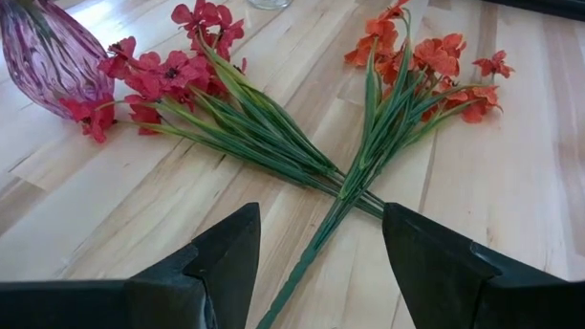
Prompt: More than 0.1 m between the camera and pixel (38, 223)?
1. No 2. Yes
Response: 2

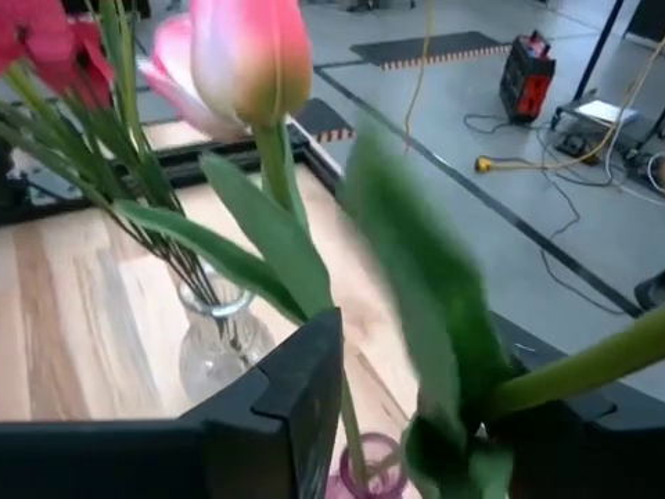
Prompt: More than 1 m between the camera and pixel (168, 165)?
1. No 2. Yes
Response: 1

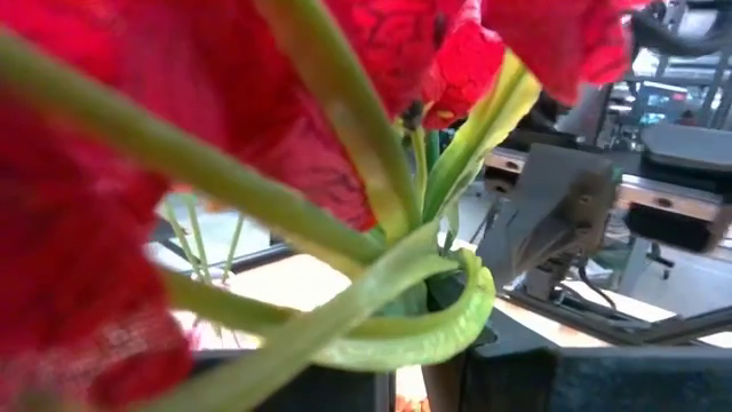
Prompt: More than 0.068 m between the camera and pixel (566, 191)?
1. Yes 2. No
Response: 1

